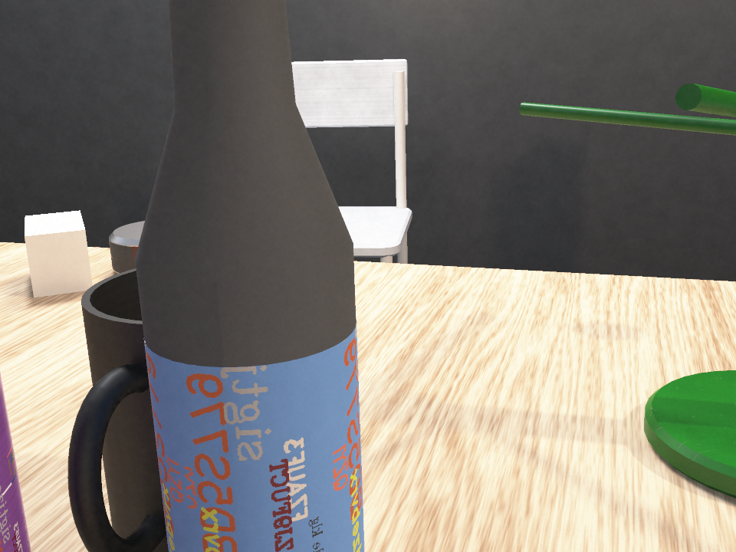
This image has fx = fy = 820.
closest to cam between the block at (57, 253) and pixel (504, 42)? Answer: The block at (57, 253)
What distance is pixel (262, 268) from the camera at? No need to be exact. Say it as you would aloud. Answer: Twenty centimetres
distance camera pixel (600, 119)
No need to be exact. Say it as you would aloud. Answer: Forty-one centimetres
